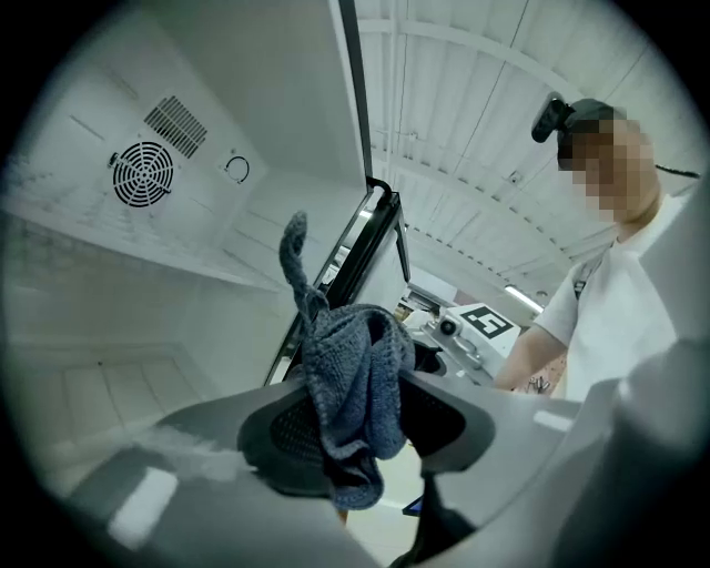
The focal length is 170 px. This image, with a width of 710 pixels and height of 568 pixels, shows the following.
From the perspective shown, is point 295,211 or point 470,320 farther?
point 295,211

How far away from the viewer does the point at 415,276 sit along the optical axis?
3.634 meters

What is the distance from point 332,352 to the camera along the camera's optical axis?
0.086 m

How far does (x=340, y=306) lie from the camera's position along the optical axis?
0.766 feet

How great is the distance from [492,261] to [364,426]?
357.3 cm

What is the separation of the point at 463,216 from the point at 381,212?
8.638ft

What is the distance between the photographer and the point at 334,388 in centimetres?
8.2

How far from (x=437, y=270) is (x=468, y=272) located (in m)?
0.646

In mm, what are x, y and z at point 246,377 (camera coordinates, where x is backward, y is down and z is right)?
(-216, 141, -179)

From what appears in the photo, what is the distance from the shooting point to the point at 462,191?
165.9cm

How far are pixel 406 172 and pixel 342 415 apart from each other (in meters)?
2.380

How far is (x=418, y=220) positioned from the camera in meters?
2.863

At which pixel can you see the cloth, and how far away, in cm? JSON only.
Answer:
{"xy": [356, 377], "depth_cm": 9.1}

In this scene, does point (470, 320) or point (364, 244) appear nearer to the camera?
point (470, 320)

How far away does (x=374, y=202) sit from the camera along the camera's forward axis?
252mm

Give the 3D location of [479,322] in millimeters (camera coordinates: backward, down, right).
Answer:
(-170, 39, 139)

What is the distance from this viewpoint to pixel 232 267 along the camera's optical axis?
0.179 m
